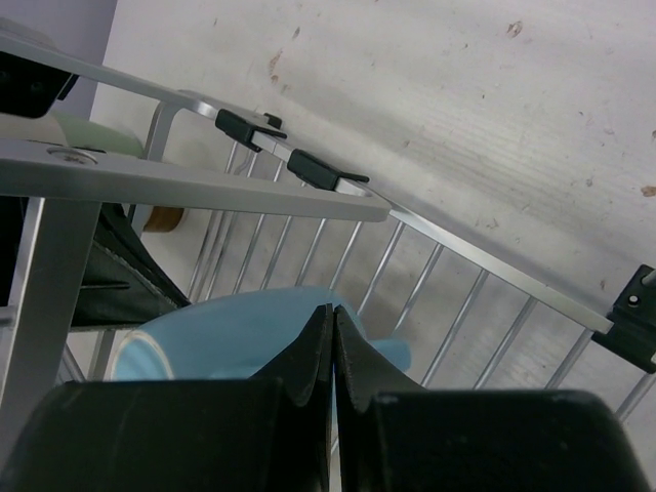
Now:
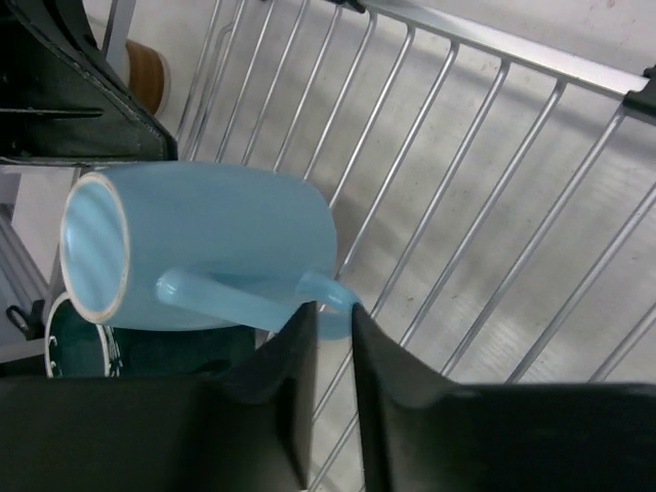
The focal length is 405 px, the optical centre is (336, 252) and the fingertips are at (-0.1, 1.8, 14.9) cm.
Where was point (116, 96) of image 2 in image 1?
[140, 273]
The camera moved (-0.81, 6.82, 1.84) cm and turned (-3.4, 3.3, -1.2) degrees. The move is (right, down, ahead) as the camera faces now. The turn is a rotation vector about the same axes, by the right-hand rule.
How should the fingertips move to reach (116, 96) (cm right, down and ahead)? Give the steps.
Same point in image 1: (140, 273)
Lens distortion: small
Without the rotation = (140, 273) rotated by (3.4, -3.3, 1.2) degrees = (110, 245)
Shift in y = 245 - 96 = 149 px
Pixels from centre = 245 - 252 = -7 px
Depth = (focal length * move down - pixels from centre * move ahead) / shift = (405 * 6.82 - (-7) * 1.84) / 149 = (2762.1 - (-12.88)) / 149 = 2774.98 / 149 = 18.6 cm
Right of the camera: about -10.3 cm
Down from the camera: about -7.2 cm
From the fingertips = (right, down, depth) - fingertips = (-10.3, -7.2, 18.6) - (-0.1, 1.8, 14.9) = (-10.2, -9.0, 3.7) cm
Would closing now pinch that exact spot? no
